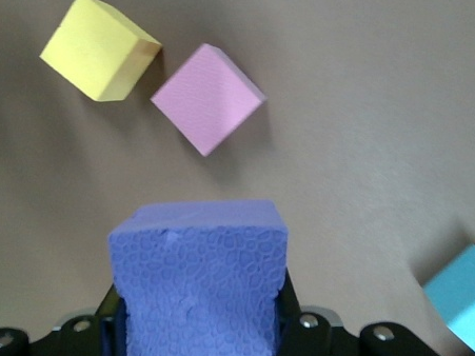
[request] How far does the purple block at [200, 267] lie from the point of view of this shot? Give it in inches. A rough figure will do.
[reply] 5 inches.
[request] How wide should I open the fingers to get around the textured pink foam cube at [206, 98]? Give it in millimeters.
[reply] 63 millimeters.
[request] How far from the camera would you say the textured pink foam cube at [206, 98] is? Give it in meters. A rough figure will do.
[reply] 0.30 meters.
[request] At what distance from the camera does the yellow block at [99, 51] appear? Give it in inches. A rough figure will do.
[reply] 12 inches.
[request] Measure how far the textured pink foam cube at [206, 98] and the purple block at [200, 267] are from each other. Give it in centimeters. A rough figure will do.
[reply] 19 centimeters.
